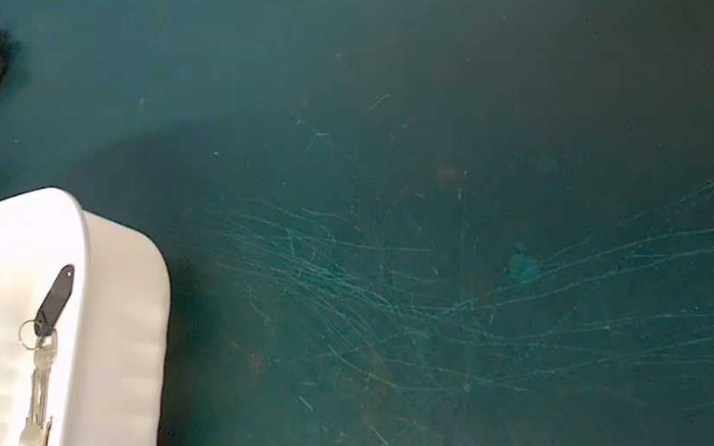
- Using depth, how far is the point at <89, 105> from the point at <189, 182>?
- They're about 124 mm apart.
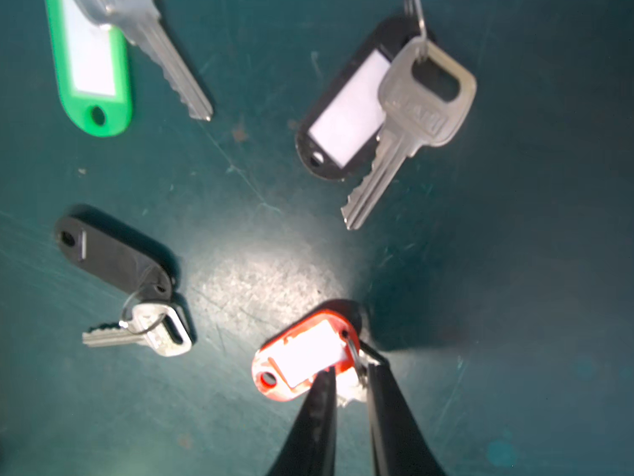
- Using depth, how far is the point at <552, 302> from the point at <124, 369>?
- They're about 173 mm apart.
